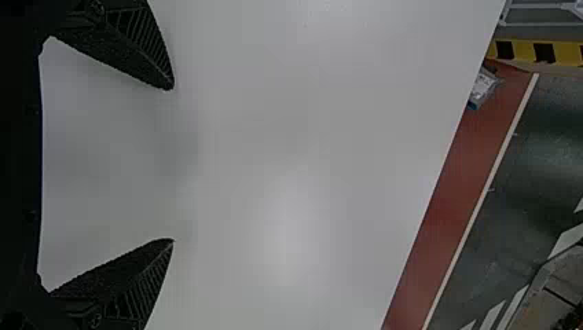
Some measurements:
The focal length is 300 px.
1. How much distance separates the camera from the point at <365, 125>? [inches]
~12.3 in
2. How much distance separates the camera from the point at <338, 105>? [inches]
~11.6 in
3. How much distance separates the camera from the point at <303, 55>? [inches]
~10.6 in
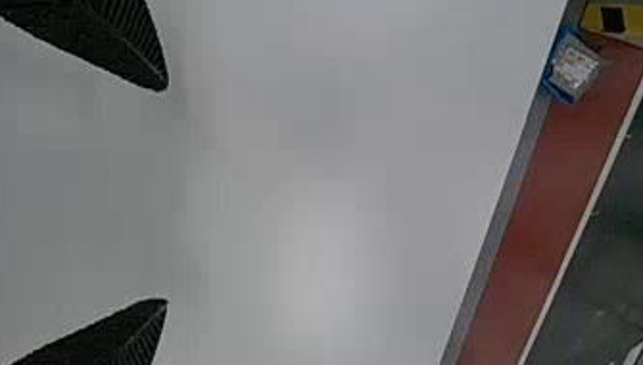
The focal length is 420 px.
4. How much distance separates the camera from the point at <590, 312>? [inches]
~136.0 in
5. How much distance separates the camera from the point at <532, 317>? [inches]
~108.9 in
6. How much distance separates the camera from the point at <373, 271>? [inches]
~14.7 in
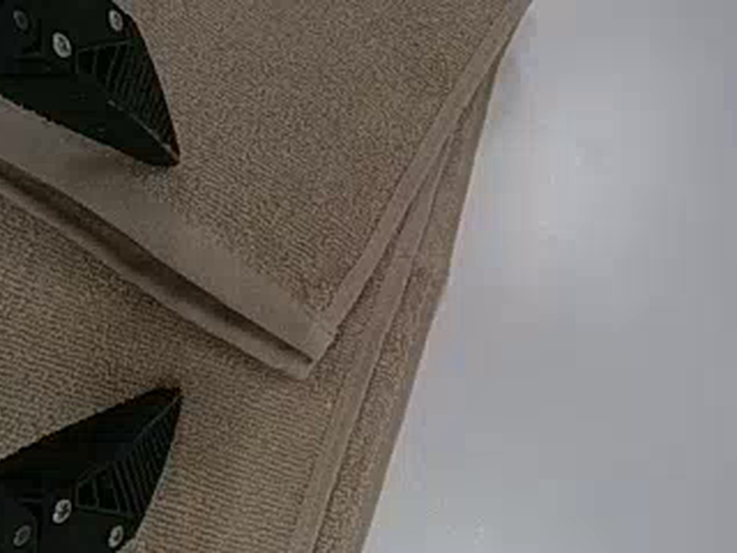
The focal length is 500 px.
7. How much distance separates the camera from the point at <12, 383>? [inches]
~6.4 in
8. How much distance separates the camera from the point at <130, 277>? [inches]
~6.9 in
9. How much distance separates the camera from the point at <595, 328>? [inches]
~10.3 in
